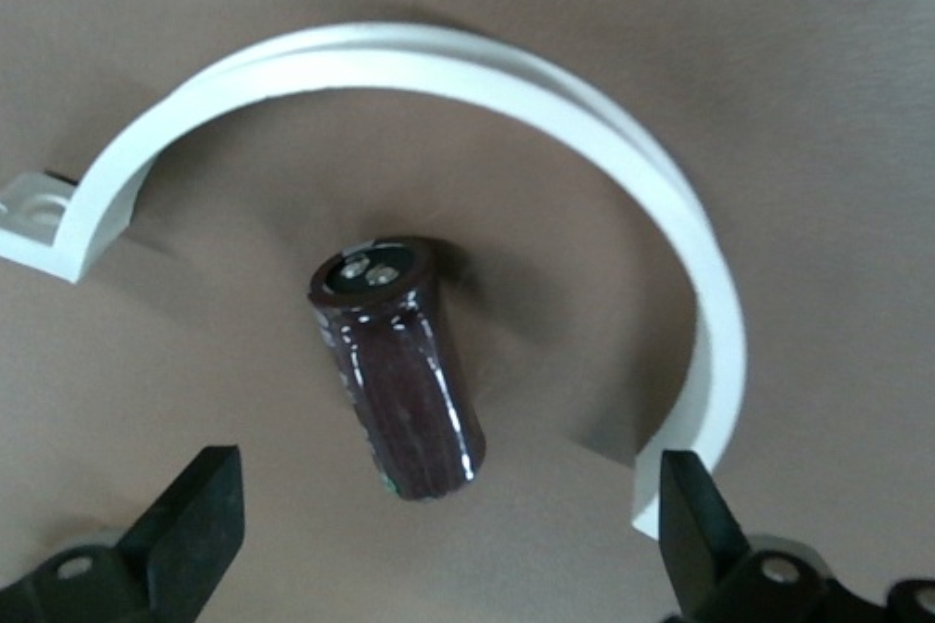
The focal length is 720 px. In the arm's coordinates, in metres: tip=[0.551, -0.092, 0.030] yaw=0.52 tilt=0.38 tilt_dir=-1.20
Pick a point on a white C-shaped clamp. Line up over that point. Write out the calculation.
White C-shaped clamp: at (451, 71)
Going straight down, the gripper lands at: (457, 443)
Gap right in the image ≈ 0.003 m
Gap up in the image ≈ 0.094 m
Image right, in the arm's axes = (cos(yaw), sin(yaw)) = (cos(0.52), sin(0.52)) = (0.868, 0.497)
Image up, in the arm's axes = (-sin(yaw), cos(yaw)) = (-0.497, 0.868)
Move = gap right * image right + gap up * image up = 0.003 * (0.868, 0.497) + 0.094 * (-0.497, 0.868) = (-0.044, 0.083) m
Goal = tip + move = (0.551, -0.092) + (-0.044, 0.083) = (0.507, -0.009) m
Distance to move = sqrt((-0.044)^2 + 0.083^2) = 0.094 m
Lined up already (within 0.02 m)? 0.094 >= 0.02, so no
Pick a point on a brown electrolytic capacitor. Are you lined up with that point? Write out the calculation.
Brown electrolytic capacitor: at (396, 369)
Going straight down, the gripper lands at: (457, 443)
Gap right in the image ≈ -0.013 m
Gap up in the image ≈ 0.024 m
Image right, in the arm's axes = (cos(yaw), sin(yaw)) = (cos(0.52), sin(0.52)) = (0.868, 0.497)
Image up, in the arm's axes = (-sin(yaw), cos(yaw)) = (-0.497, 0.868)
Move = gap right * image right + gap up * image up = -0.013 * (0.868, 0.497) + 0.024 * (-0.497, 0.868) = (-0.023, 0.014) m
Goal = tip + move = (0.551, -0.092) + (-0.023, 0.014) = (0.528, -0.078) m
Distance to move = sqrt((-0.023)^2 + 0.014^2) = 0.027 m
Lined up (within 0.02 m)? 0.027 >= 0.02, so no
